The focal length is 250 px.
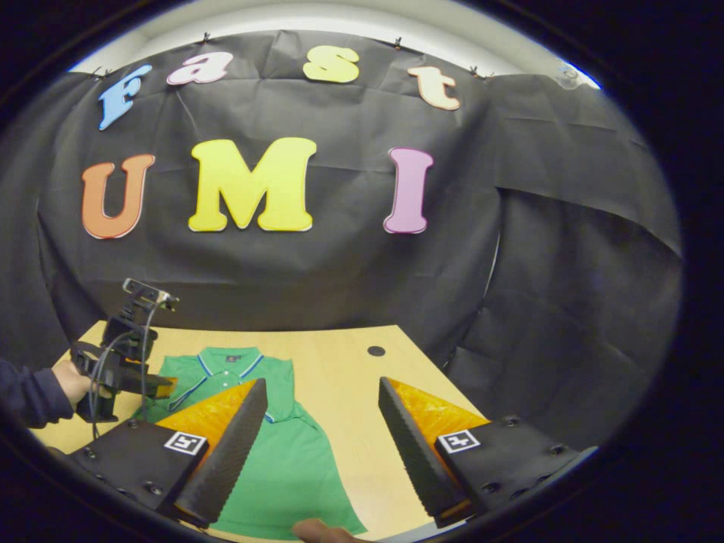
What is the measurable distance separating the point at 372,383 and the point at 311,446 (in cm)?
24.8

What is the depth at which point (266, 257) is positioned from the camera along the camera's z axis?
63.6cm

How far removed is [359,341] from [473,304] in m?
0.496

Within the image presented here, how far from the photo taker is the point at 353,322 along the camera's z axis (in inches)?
31.82

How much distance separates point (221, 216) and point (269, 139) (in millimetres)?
293

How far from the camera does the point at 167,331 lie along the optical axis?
1.839ft

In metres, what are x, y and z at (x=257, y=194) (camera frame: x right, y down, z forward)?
(-0.278, -0.244, 0.592)

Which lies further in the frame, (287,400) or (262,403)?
(287,400)

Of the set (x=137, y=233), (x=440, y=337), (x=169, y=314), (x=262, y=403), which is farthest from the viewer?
(x=440, y=337)

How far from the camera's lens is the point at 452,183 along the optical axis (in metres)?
0.762

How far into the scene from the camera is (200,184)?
20.79 inches

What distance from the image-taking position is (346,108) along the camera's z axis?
0.614 meters

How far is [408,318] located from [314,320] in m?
0.342

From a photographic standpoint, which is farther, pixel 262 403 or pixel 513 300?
pixel 513 300

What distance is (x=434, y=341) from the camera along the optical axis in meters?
0.925

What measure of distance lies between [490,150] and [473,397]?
1163mm

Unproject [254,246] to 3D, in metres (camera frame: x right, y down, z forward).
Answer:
(-0.294, -0.082, 0.620)

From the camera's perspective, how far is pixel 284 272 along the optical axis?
2.185 feet

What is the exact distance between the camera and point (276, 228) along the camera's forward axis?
0.632 meters

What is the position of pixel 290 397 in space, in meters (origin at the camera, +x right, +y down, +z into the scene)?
(-0.141, 0.305, 0.438)

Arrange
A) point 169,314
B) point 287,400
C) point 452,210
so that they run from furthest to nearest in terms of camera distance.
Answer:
point 452,210
point 169,314
point 287,400

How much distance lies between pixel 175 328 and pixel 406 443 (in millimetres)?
801

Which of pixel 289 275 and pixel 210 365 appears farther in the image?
pixel 289 275
